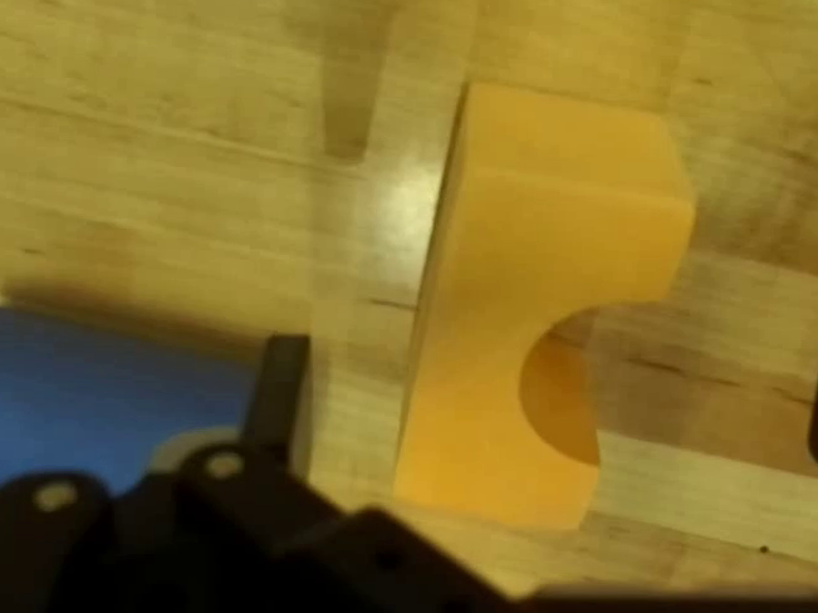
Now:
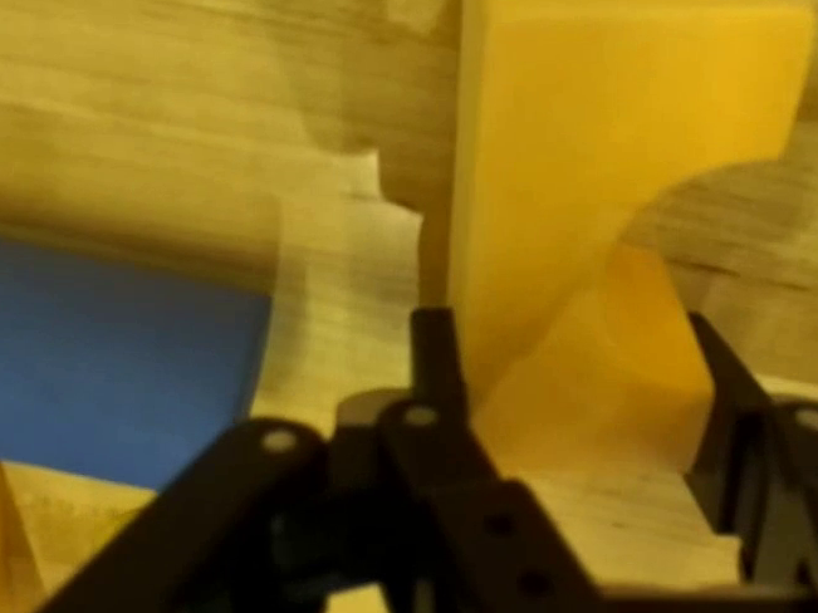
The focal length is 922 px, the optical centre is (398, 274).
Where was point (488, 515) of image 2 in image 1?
on the gripper
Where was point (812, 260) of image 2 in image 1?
[741, 362]
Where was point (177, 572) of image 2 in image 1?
on the gripper
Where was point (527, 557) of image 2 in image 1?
on the gripper
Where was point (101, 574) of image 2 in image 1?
on the gripper
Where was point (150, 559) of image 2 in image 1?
on the gripper
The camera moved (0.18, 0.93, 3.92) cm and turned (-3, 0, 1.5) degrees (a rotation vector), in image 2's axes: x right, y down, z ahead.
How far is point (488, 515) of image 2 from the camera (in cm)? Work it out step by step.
Match in image 1: it moves with the camera, so can't triangulate
Depth by eye ≈ 9.7 cm
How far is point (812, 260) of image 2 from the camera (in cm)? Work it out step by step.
Match in image 1: (741, 362)
Lens distortion: small
Without the rotation = (741, 362) rotated by (3, 0, -1.5) degrees = (741, 305)
Disparity in x = 741 − 812 = -71 px
Pixels from centre = 741 − 398 = 343 px
Depth = (focal length × move right − pixels from centre × move ahead) / disparity = (922 × 0.18 − 343 × 3.92) / (-71) = (165.96 − 1344.56) / (-71) = -1178.6 / (-71) = 16.6 cm
